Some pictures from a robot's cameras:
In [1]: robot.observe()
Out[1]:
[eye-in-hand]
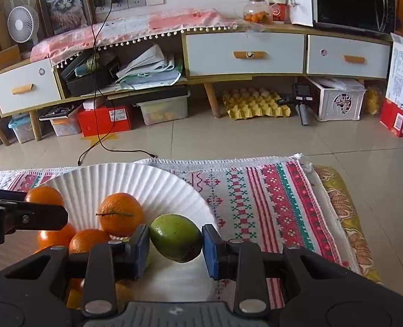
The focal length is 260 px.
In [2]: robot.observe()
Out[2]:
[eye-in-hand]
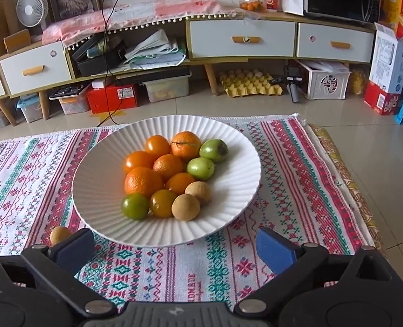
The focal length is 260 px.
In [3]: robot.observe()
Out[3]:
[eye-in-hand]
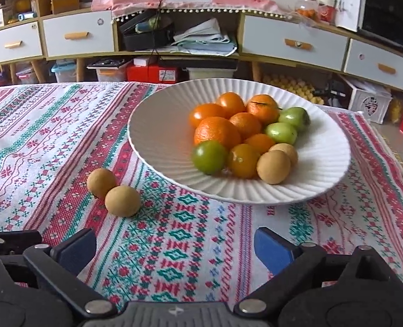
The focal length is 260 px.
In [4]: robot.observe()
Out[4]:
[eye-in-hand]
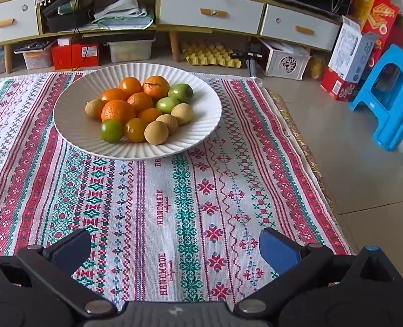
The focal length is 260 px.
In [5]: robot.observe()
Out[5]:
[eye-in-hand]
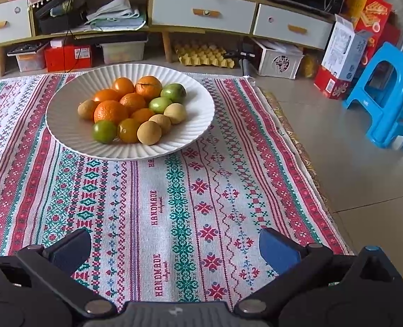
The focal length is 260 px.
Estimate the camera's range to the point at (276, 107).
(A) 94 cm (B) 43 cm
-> B
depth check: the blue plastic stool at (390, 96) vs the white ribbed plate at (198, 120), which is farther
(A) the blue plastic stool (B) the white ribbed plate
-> A
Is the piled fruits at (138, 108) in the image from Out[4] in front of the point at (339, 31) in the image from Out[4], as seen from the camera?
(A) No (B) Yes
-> B
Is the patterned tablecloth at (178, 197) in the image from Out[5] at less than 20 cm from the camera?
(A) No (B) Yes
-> A
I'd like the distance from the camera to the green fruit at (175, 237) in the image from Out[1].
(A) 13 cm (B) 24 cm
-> A
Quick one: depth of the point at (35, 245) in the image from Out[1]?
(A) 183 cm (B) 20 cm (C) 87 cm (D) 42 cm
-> B
